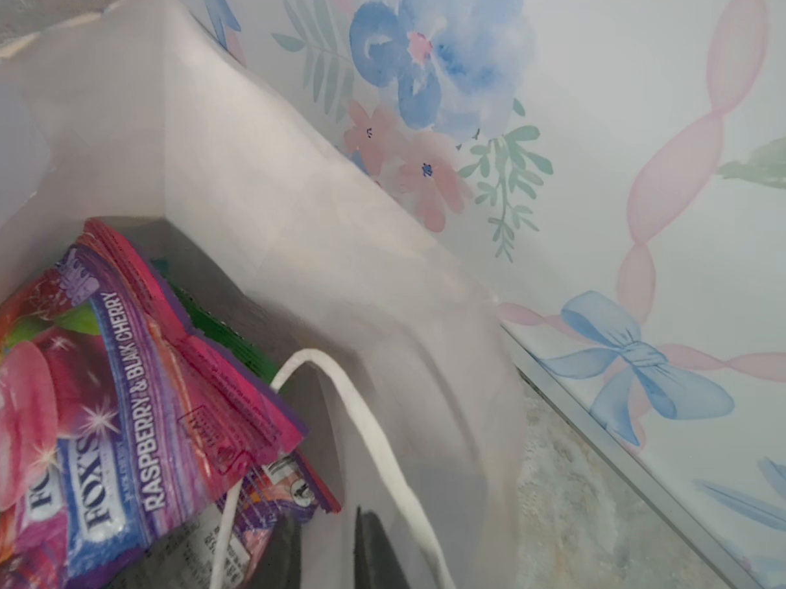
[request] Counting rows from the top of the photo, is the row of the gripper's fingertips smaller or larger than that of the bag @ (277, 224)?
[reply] Larger
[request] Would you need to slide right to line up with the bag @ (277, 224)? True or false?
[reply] False
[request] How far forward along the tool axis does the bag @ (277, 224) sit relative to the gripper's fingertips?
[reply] 0.084 meters
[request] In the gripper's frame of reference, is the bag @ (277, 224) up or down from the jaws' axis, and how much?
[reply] Up by 0.038 meters
